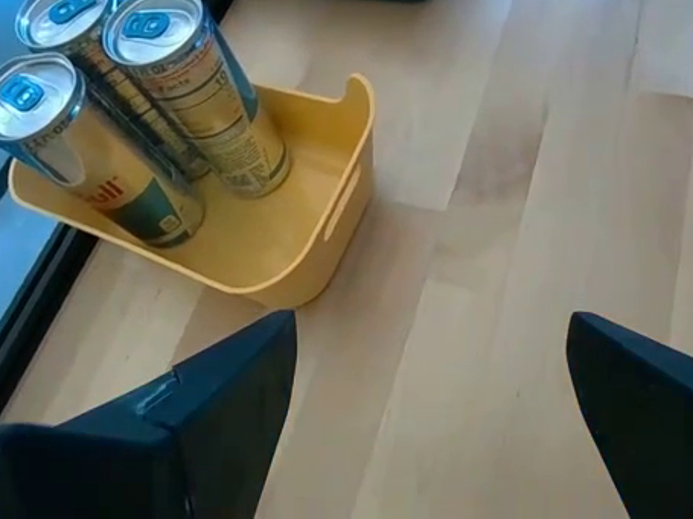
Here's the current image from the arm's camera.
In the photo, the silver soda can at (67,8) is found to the left of the gripper.
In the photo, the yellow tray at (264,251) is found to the left of the gripper.
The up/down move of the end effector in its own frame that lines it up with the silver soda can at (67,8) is 8.7 centimeters up.
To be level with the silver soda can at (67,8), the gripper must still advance 18.7 centimeters.
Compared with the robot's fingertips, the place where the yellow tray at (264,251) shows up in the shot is higher.
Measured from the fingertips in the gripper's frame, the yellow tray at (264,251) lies 8.3 centimeters left, 6.0 centimeters down and 21.6 centimeters forward.
